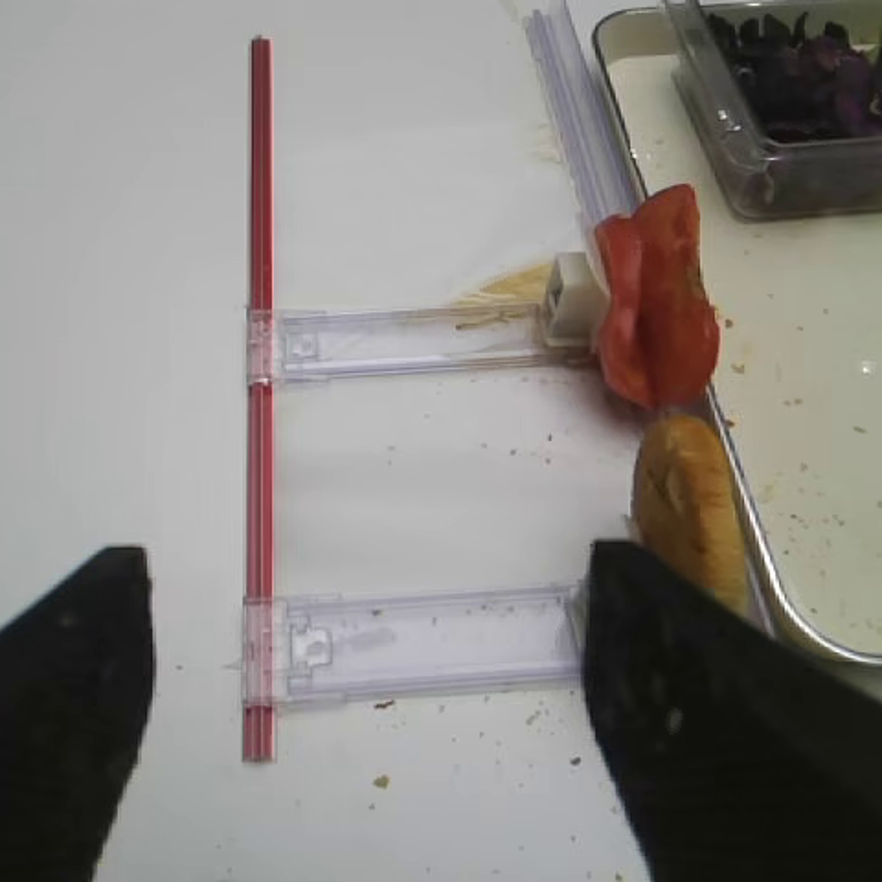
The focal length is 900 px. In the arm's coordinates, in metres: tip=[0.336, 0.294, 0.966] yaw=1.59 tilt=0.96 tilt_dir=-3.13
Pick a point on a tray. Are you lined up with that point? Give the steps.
Tray: at (833, 304)
Where the gripper would land if it went straight down: (351, 841)
Error right in the picture ≈ 0.219 m
Error up in the picture ≈ 0.220 m
Picture right, in the arm's axes = (cos(yaw), sin(yaw)) = (cos(1.59), sin(1.59)) = (-0.019, 1.000)
Picture up, in the arm's axes = (-sin(yaw), cos(yaw)) = (-1.000, -0.019)
Move = error right * picture right + error up * picture up = 0.219 * (-0.019, 1.000) + 0.220 * (-1.000, -0.019) = (-0.224, 0.215) m
New position = tip + move = (0.336, 0.294) + (-0.224, 0.215) = (0.112, 0.509) m
Length of the move = sqrt((-0.224)^2 + 0.215^2) = 0.310 m
Lined up (within 0.02 m)? 0.310 >= 0.02, so no
